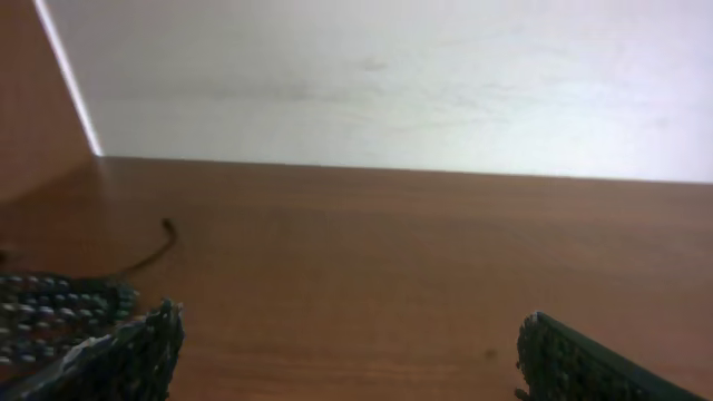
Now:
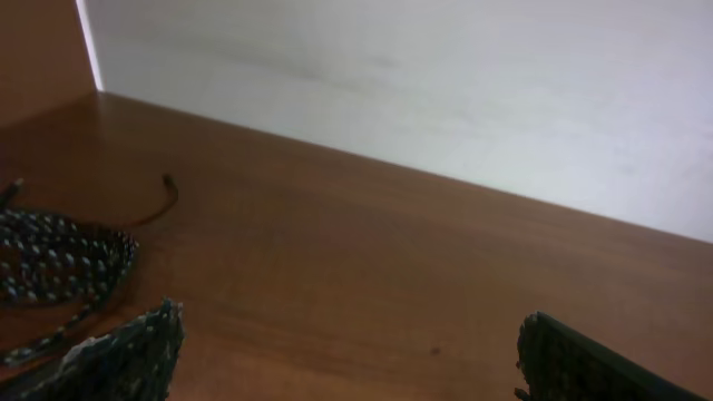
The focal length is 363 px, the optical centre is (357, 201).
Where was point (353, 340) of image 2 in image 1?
[384, 356]
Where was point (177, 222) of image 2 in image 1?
[177, 262]
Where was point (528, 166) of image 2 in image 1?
[545, 142]
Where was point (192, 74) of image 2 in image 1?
[182, 120]
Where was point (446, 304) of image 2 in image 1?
[486, 299]
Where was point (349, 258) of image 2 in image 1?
[367, 269]
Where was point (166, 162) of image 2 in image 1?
[165, 207]
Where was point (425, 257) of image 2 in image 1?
[452, 254]
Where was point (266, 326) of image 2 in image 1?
[281, 356]
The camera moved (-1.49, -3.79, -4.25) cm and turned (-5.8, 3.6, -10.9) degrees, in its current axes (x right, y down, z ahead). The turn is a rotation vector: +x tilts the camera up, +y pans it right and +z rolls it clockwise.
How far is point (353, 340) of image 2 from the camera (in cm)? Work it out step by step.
In image 1: (384, 356)
Lens distortion: small
With the camera's turn undone = (384, 356) rotated by (5.8, -3.6, 10.9) degrees = (335, 314)
Disparity in y = 314 - 340 = -26 px
Pixels from centre = 314 - 201 = 113 px
Depth = (focal length × move down - pixels from centre × move ahead) / disparity = (363 × (-3.79) - 113 × (-4.25)) / (-26) = (-1375.77 - (-480.25)) / (-26) = -895.52 / (-26) = 34.4 cm
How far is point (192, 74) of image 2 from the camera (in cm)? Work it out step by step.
In image 1: (182, 120)
Lens distortion: small
With the camera's turn undone = (182, 120) rotated by (5.8, -3.6, 10.9) degrees = (170, 41)
Disparity in y = 41 - 74 = -33 px
Pixels from centre = 41 - 201 = -160 px
Depth = (focal length × move down - pixels from centre × move ahead) / disparity = (363 × (-3.79) - (-160) × (-4.25)) / (-33) = (-1375.77 - 680) / (-33) = -2055.77 / (-33) = 62.3 cm
